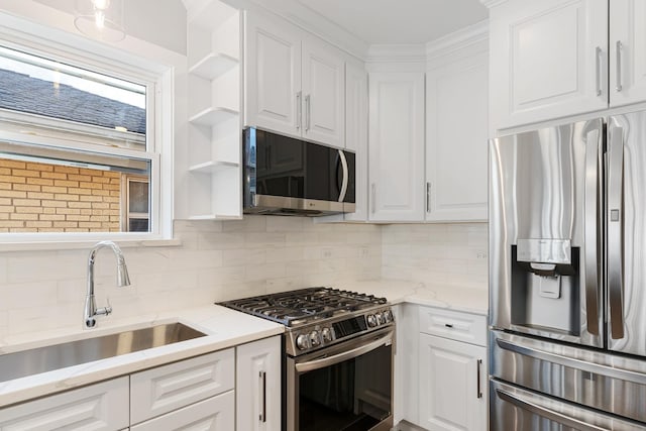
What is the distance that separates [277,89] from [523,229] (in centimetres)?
144

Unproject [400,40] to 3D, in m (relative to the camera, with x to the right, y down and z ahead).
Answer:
(0.53, -1.19, 2.57)

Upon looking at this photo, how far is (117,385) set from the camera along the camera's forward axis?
121 cm

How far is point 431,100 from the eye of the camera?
2600 millimetres

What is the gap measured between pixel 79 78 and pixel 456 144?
2158mm

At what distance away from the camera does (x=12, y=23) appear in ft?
5.11

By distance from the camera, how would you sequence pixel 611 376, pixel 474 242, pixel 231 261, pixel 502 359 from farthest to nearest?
pixel 474 242 → pixel 231 261 → pixel 502 359 → pixel 611 376

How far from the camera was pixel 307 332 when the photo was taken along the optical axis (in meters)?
1.71

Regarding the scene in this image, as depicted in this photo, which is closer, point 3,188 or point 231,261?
point 3,188

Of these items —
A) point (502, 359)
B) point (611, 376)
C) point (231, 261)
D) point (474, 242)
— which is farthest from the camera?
point (474, 242)

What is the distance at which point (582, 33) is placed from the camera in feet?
5.43

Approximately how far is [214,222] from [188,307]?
477 millimetres

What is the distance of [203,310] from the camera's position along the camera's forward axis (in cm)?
196

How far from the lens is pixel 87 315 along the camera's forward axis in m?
1.59

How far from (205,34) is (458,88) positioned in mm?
1605

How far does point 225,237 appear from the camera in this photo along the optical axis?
217 cm

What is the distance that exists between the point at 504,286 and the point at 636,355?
0.53 meters

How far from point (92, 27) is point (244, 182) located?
0.97 meters

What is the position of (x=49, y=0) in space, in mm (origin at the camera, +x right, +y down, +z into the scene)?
(-1166, -918, 1608)

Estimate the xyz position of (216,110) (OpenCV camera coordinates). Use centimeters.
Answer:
(-52, -52, 185)

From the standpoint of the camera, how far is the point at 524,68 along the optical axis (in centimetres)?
183

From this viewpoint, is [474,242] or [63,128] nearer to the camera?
[63,128]
